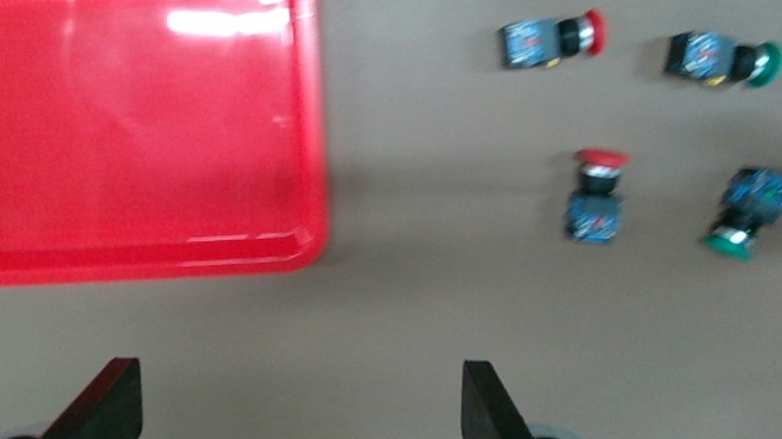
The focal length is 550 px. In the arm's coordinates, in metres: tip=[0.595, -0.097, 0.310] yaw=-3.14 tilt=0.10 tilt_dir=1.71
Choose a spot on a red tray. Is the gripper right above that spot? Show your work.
Red tray: pixel (113, 111)
Where the gripper would land: (320, 177)
Error right in the picture ≈ -0.177 m
Error up in the picture ≈ 0.055 m
Picture right, in the arm's axes = (cos(yaw), sin(yaw)) = (cos(-3.14), sin(-3.14)) = (-1.000, -0.002)
Picture up, in the arm's axes = (-sin(yaw), cos(yaw)) = (0.002, -1.000)
Move = error right * picture right + error up * picture up = -0.177 * (-1.000, -0.002) + 0.055 * (0.002, -1.000) = (0.177, -0.055) m
Goal = tip + move = (0.595, -0.097) + (0.177, -0.055) = (0.772, -0.152) m
Distance to move = sqrt(0.177^2 + (-0.055)^2) = 0.185 m
Lined up (within 0.02 m)? 0.185 >= 0.02, so no
